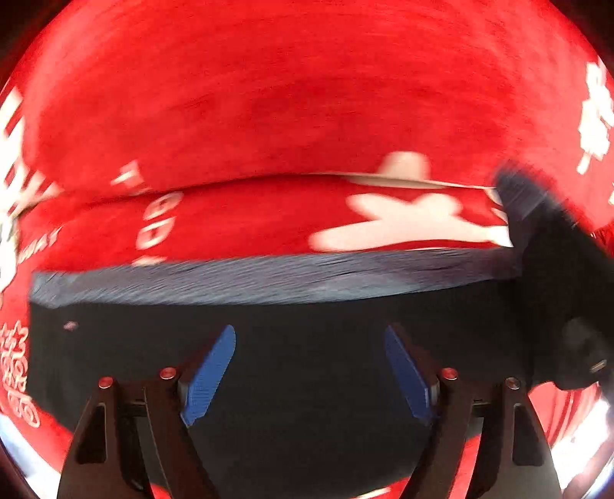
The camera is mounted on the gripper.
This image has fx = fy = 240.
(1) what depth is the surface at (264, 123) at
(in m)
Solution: 0.151
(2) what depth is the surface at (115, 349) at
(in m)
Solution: 0.142
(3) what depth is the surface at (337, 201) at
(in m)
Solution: 0.220
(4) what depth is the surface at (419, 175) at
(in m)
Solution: 0.200
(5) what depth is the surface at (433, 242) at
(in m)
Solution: 0.210
